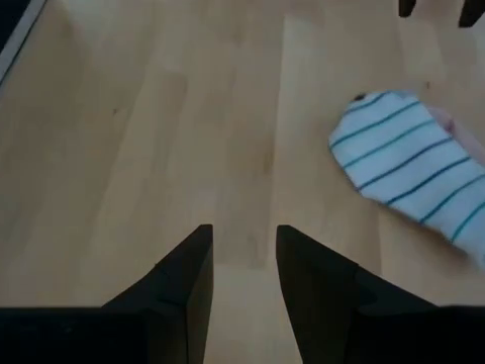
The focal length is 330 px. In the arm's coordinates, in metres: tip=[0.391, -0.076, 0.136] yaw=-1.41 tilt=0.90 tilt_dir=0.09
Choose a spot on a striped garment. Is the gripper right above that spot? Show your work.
Striped garment: pixel (421, 173)
Spot straight below the gripper: (215, 312)
Offset right in the image ≈ 0.154 m
Offset up in the image ≈ 0.097 m
Image right, in the arm's axes = (cos(yaw), sin(yaw)) = (cos(-1.41), sin(-1.41)) = (0.160, -0.987)
Image up, in the arm's axes = (-sin(yaw), cos(yaw)) = (0.987, 0.160)
Move = offset right × image right + offset up × image up = 0.154 × (0.160, -0.987) + 0.097 × (0.987, 0.160) = (0.120, -0.136) m
Goal = tip + move = (0.391, -0.076) + (0.120, -0.136) = (0.511, -0.212) m
Length of the move = √(0.120² + (-0.136)²) = 0.181 m
Lined up (within 0.02 m)? 0.181 ≥ 0.02, so no
